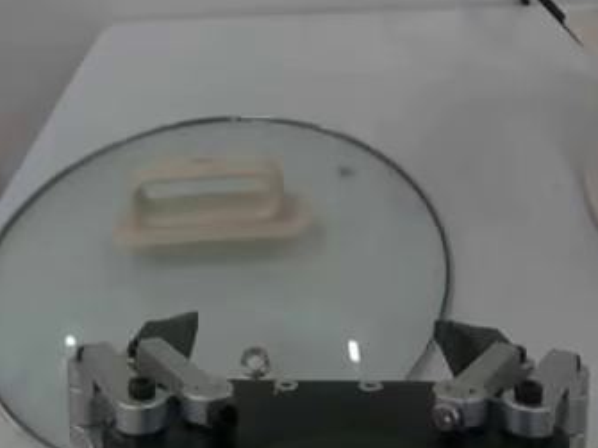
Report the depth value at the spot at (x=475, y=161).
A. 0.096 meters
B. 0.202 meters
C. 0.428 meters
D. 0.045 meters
C.
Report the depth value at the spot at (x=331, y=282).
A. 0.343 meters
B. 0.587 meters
A.
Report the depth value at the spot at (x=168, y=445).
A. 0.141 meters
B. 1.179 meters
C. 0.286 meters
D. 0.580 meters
A.
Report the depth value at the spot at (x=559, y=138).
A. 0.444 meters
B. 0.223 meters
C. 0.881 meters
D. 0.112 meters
A.
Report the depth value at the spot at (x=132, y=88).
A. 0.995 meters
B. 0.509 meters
B.
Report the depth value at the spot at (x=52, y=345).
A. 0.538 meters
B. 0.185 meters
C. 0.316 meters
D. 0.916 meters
C.
